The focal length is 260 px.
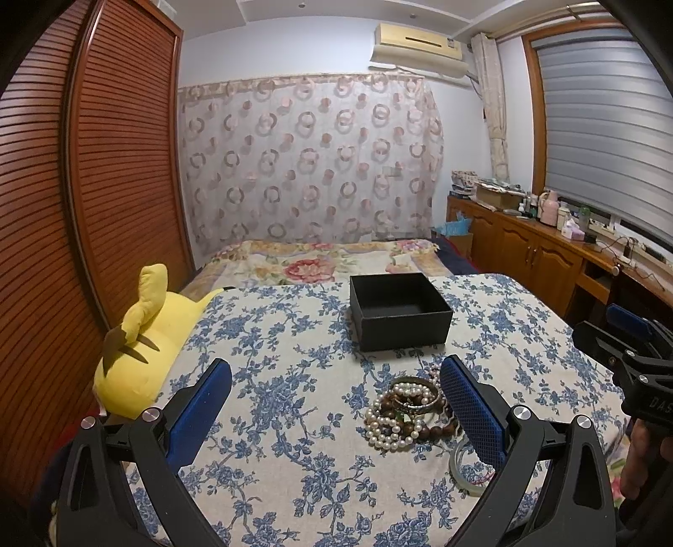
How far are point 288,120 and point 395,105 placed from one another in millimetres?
923

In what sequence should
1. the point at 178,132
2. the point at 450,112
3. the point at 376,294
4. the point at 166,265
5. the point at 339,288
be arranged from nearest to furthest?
the point at 376,294, the point at 339,288, the point at 166,265, the point at 178,132, the point at 450,112

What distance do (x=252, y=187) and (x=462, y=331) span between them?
6.786 ft

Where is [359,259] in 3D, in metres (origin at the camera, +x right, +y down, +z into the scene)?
(0.123, -0.145, 1.392)

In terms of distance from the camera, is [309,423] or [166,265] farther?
[166,265]

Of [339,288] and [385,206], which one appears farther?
[385,206]

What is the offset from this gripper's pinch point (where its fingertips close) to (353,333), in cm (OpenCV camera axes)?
(2.6, 3.5, 25.4)

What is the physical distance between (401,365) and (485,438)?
26.4 cm

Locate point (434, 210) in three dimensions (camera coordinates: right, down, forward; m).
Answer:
(0.938, -0.720, 2.270)

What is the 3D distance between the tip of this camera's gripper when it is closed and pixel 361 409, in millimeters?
167

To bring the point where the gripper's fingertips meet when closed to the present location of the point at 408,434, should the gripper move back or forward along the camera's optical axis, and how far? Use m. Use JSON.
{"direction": "forward", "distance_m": 0.089}

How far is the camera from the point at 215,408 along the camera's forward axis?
88mm

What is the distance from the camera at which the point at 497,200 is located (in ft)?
5.120

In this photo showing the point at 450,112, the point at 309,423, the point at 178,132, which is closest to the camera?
the point at 309,423

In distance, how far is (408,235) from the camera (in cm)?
233.4

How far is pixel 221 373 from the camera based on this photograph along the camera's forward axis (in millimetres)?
98

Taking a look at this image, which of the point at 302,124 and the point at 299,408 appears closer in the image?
the point at 299,408

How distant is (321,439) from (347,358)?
0.125m

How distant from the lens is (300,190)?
206.9 cm

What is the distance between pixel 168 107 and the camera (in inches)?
32.95

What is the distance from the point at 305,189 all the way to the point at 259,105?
86.0cm

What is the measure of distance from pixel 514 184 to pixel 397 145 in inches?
43.05

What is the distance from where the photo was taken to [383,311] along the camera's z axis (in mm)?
433

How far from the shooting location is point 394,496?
166 mm

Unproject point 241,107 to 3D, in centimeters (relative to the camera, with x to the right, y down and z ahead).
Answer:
(-78.5, -148.6, 166.6)

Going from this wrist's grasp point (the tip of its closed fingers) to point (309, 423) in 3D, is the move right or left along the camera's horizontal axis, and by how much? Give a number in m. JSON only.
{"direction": "left", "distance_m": 0.028}

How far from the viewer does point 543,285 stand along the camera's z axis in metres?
1.193
